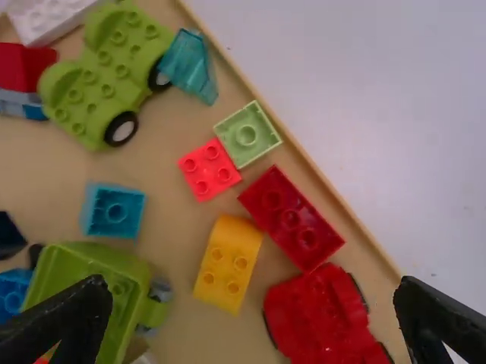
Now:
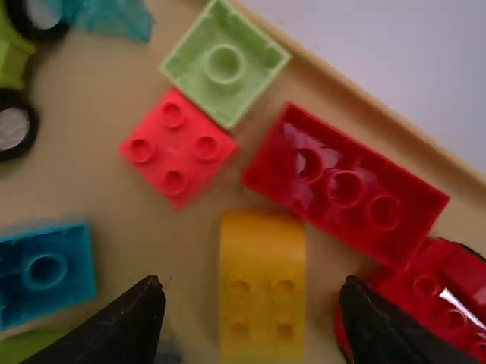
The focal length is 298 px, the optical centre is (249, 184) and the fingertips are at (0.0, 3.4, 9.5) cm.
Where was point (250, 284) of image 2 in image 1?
[222, 254]
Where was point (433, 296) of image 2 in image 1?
[322, 294]
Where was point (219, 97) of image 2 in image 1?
[239, 150]
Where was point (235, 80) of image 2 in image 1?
[250, 144]
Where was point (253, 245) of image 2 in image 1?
[231, 234]
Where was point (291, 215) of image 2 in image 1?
[258, 226]
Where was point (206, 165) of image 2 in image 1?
[221, 184]
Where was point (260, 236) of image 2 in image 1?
[237, 231]
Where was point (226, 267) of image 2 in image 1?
[213, 241]
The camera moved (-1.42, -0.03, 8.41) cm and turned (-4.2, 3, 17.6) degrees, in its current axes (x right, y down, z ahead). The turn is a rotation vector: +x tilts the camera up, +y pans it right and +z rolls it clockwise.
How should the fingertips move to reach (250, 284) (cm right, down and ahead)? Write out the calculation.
Match in image 1: (222, 254)
Lens distortion: small
Without the rotation = (222, 254) rotated by (4.2, -3, -17.6) degrees = (226, 239)
Parallax in y = 239 - 284 = -45 px
Pixels from centre = 239 - 184 = 55 px
Depth = (focal length * move down - pixels from centre * move ahead) / parallax = (298 * (-0.03) - 55 * 8.41) / (-45) = (-8.94 - 462.55) / (-45) = -471.49 / (-45) = 10.5 cm
Right of the camera = (x - centre x) * depth / focal length = (250 - 249) * 10.5 / 298 = 0.0 cm
Down from the camera = (y - centre y) * depth / focal length = (284 - 184) * 10.5 / 298 = 3.5 cm
Offset = (right, down, depth) - fingertips = (0.0, 3.5, 10.5) - (0.0, 3.4, 9.5) = (0.0, 0.1, 1.0) cm
Would the fingertips close on that exact spot? maybe
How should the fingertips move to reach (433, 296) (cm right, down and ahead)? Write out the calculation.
Match in image 1: (322, 294)
Lens distortion: small
Without the rotation = (322, 294) rotated by (4.2, -3, -17.6) degrees = (330, 245)
Parallax in x = 330 - 433 = -103 px
Pixels from centre = 330 - 249 = 81 px
Depth = (focal length * move right - pixels from centre * move ahead) / parallax = (298 * (-1.42) - 81 * 8.41) / (-103) = (-423.16 - 681.21) / (-103) = -1104.37 / (-103) = 10.7 cm
Right of the camera = (x - centre x) * depth / focal length = (433 - 249) * 10.7 / 298 = 6.6 cm
Down from the camera = (y - centre y) * depth / focal length = (296 - 184) * 10.7 / 298 = 4.0 cm
Offset = (right, down, depth) - fingertips = (6.6, 4.0, 10.7) - (0.0, 3.4, 9.5) = (6.6, 0.6, 1.2) cm
Would the fingertips close on that exact spot? no
